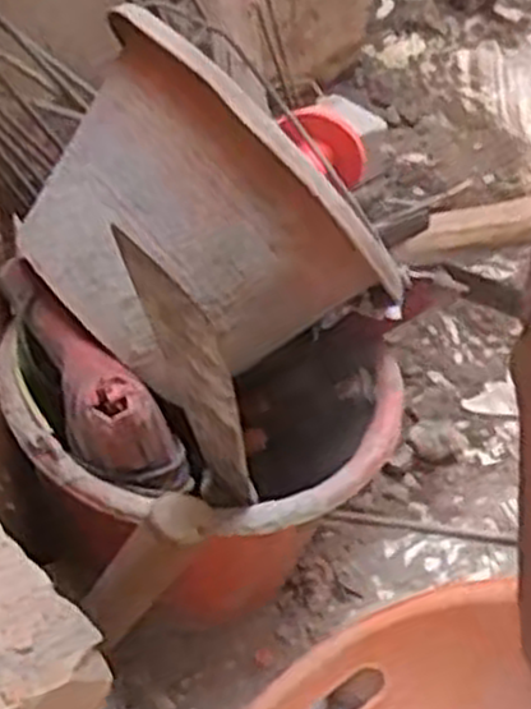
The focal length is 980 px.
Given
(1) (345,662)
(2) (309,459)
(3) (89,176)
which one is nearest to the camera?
(3) (89,176)

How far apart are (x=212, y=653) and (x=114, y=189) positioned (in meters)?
0.38

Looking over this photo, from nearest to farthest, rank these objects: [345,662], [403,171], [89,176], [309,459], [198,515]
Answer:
[198,515]
[89,176]
[345,662]
[309,459]
[403,171]

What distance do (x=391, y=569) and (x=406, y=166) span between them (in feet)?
2.25

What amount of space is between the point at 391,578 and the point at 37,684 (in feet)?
1.45

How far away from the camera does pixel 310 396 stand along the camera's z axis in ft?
2.45

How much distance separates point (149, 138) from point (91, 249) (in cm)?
7.5

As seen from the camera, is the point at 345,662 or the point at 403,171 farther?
the point at 403,171

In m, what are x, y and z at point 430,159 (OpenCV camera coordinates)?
(0.222, -0.263, 1.397)

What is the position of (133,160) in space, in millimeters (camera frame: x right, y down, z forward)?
(-79, -115, 593)

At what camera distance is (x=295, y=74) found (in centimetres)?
142.9

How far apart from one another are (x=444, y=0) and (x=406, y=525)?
3.958ft

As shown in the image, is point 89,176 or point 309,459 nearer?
point 89,176

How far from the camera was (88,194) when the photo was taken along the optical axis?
609 mm

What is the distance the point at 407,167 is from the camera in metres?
1.37

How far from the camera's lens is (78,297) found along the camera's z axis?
60.8 cm

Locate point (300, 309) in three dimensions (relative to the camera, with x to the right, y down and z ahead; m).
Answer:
(0.022, -0.028, 0.632)

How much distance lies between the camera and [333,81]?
1.52 metres

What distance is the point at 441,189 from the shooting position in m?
1.32

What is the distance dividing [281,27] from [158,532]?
0.97m

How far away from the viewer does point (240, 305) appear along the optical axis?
23.70 inches

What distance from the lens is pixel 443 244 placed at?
721 millimetres

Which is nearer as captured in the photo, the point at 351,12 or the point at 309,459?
the point at 309,459
